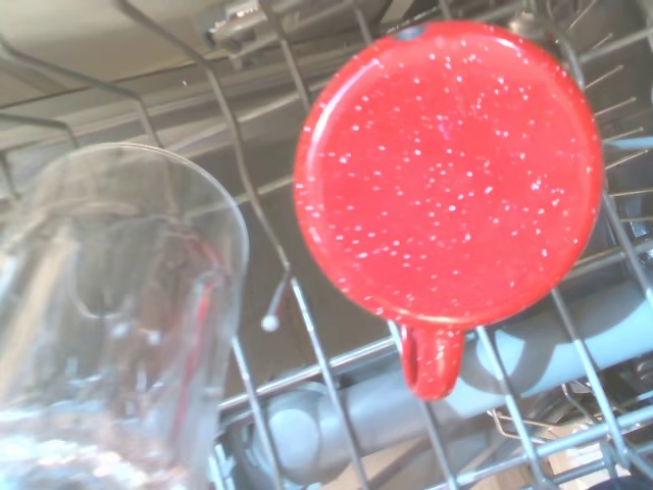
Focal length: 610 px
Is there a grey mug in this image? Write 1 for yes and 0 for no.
0

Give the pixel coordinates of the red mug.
(449, 174)

